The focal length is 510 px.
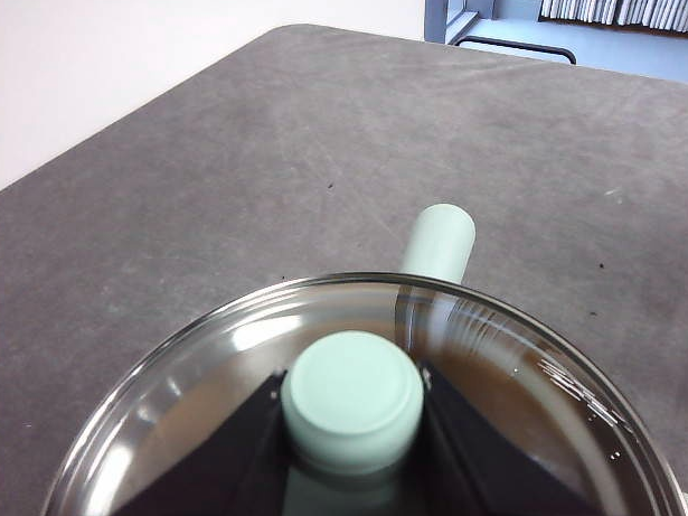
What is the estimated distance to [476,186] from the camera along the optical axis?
0.472 m

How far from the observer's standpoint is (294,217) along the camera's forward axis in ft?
1.474

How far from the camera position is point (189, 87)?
2.142ft

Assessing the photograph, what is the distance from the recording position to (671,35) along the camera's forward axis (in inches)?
103.16

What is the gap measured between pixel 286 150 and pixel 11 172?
0.889 feet

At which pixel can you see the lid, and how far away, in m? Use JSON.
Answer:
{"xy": [524, 372], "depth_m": 0.169}

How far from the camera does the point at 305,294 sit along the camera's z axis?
0.191 metres

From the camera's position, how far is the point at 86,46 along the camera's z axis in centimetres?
54.1

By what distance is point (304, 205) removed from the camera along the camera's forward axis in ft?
1.518

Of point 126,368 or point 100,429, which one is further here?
point 126,368

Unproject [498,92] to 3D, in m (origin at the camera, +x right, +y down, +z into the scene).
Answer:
(0.185, -0.198, 0.608)

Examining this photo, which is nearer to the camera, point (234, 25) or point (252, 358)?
point (252, 358)

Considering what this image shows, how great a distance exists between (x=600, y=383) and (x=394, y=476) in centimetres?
8.4

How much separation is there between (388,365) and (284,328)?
0.085 m

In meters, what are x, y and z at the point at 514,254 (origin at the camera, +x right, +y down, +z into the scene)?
(0.136, -0.003, 0.404)

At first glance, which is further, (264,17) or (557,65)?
(264,17)

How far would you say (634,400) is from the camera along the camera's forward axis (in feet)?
1.008

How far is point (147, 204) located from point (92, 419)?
34.9cm
